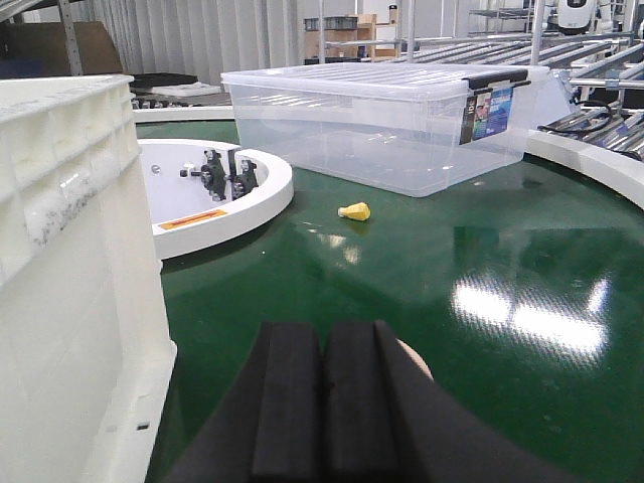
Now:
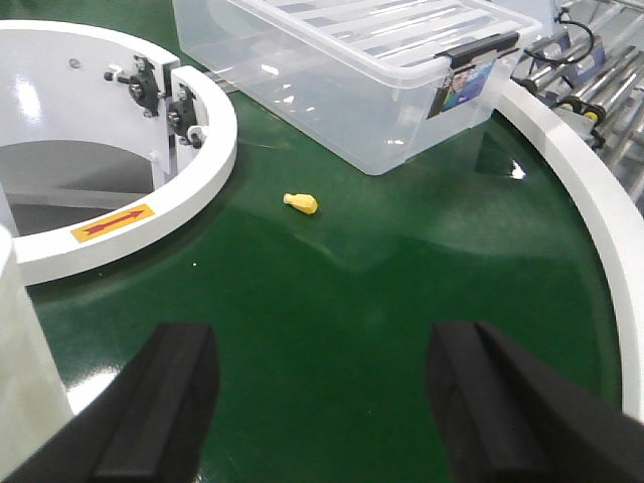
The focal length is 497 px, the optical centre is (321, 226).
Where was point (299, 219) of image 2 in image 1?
[354, 224]
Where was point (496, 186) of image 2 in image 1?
[540, 193]
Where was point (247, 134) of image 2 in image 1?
[302, 186]
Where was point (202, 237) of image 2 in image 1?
[268, 240]
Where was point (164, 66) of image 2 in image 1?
[229, 152]
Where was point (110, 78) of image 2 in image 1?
[184, 175]
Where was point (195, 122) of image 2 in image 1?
[256, 185]
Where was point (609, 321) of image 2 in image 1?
out of view
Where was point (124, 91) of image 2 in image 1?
[196, 184]
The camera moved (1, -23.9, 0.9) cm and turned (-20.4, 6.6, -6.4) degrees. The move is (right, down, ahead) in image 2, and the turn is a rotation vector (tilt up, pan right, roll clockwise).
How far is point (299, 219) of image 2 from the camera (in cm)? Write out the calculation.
Match in image 1: (354, 224)
Lens distortion: small
Without the rotation = (354, 224) rotated by (20.4, -6.6, 6.4) degrees = (307, 40)
Shift in y = 40 - 219 = -179 px
Pixels from centre = 40 - 226 = -186 px
Depth = (focal length * move down - pixels from centre * move ahead) / shift = (497 * (-23.9) - (-186) * 0.9) / (-179) = (-11878.3 - (-167.4)) / (-179) = -11710.9 / (-179) = 65.4 cm
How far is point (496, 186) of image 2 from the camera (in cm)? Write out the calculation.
Match in image 1: (540, 193)
Lens distortion: small
Without the rotation = (540, 193) rotated by (20.4, -6.6, 6.4) degrees = (501, 33)
Shift in y = 33 - 186 = -153 px
Pixels from centre = 33 - 226 = -193 px
Depth = (focal length * move down - pixels from centre * move ahead) / shift = (497 * (-23.9) - (-193) * 0.9) / (-153) = (-11878.3 - (-173.7)) / (-153) = -11704.6 / (-153) = 76.5 cm
